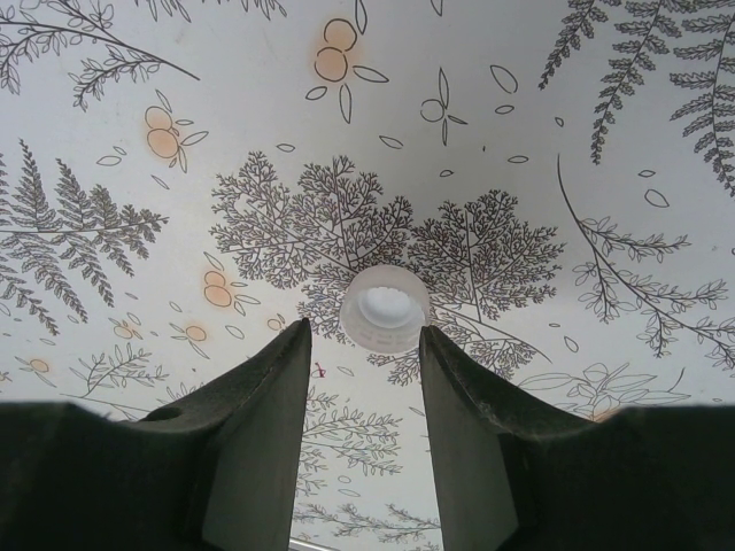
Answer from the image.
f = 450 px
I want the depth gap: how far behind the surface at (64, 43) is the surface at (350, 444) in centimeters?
about 8.0 cm

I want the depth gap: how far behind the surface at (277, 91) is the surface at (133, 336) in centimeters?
about 6.1 cm

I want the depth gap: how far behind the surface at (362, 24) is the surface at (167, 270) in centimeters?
about 5.2 cm

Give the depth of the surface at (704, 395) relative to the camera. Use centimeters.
about 17.2 cm

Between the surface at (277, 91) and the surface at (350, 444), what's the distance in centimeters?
about 15.8 cm

